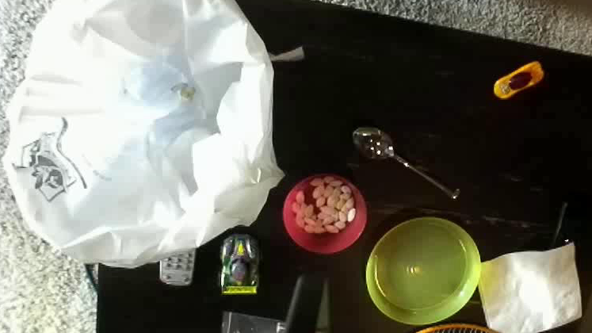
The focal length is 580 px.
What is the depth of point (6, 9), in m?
1.14
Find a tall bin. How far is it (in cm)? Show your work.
Pixel: (141, 116)
Edges: (9, 125), (272, 101)
Size in pixels = √((272 − 9)² + (125 − 101)²) = 264 px
Actual size ≈ 25.6 cm
Depth = focal length × actual size / size in pixels = 580 × 25.6 / 264 = 56.2 cm
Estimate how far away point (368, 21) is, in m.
0.80
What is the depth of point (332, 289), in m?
0.93
